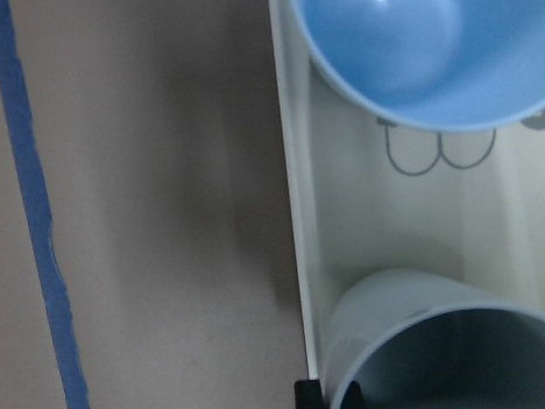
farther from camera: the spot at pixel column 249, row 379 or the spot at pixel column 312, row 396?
spot at pixel column 249, row 379
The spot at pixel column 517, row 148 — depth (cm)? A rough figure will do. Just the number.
20
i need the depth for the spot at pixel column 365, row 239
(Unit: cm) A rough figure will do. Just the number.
21
